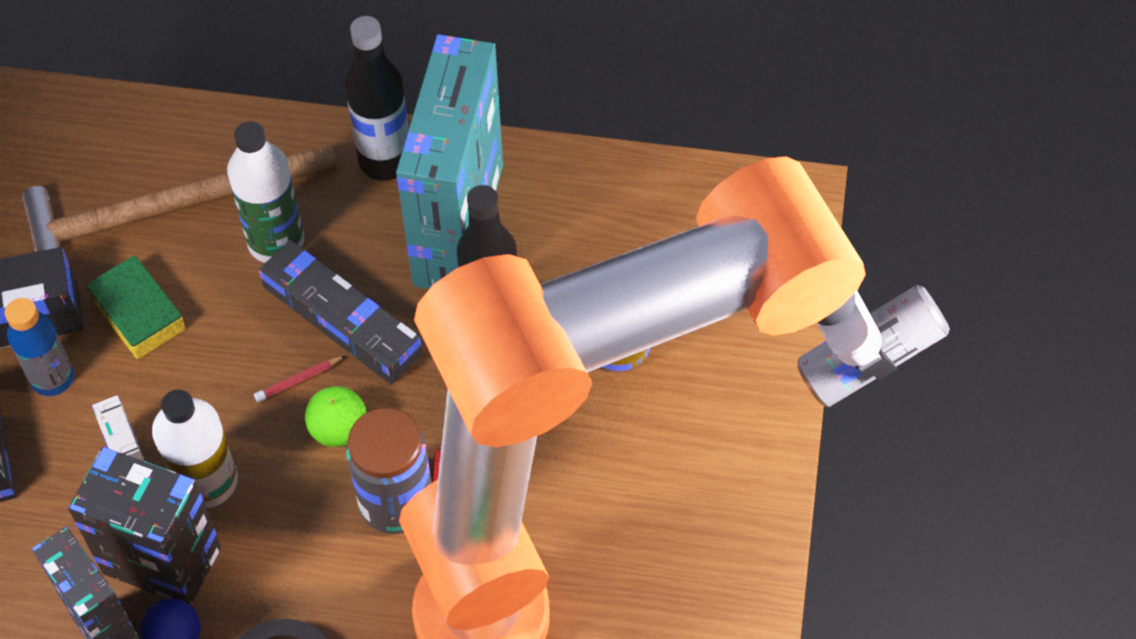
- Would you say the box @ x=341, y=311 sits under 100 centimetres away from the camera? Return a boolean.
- false
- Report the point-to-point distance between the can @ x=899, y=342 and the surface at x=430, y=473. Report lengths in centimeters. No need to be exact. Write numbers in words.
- fifty-one centimetres
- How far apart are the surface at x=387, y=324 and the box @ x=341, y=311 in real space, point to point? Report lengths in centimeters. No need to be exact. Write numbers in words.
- five centimetres
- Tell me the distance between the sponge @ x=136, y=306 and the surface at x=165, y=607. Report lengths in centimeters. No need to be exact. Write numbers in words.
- thirty-five centimetres
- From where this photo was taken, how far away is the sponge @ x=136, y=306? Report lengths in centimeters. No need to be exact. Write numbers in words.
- two hundred twelve centimetres
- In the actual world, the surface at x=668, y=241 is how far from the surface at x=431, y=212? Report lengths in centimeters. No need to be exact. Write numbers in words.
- forty-seven centimetres
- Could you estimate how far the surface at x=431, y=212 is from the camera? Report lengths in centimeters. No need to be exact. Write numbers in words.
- two hundred three centimetres
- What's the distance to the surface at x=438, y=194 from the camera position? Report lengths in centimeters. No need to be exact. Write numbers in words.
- two hundred centimetres
